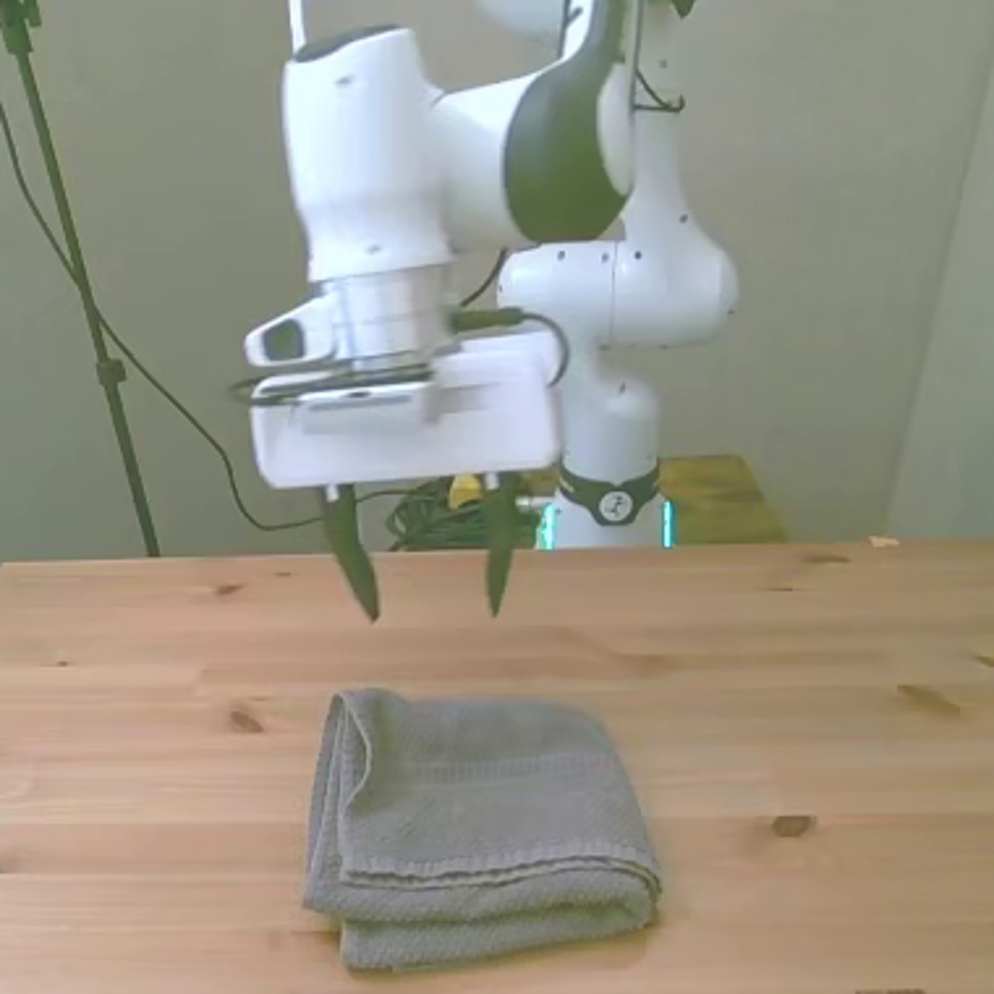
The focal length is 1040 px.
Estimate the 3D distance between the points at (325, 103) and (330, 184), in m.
0.041
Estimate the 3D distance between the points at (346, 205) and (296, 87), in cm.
6.7
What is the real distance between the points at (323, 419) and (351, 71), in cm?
19.7
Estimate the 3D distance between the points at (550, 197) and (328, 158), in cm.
12.9
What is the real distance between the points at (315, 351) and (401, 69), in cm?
16.1
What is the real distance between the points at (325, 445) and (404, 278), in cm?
12.2
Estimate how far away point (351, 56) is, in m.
0.559
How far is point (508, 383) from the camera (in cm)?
61.8
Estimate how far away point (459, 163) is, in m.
0.621
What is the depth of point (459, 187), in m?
0.628
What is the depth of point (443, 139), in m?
0.625
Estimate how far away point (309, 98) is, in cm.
56.6
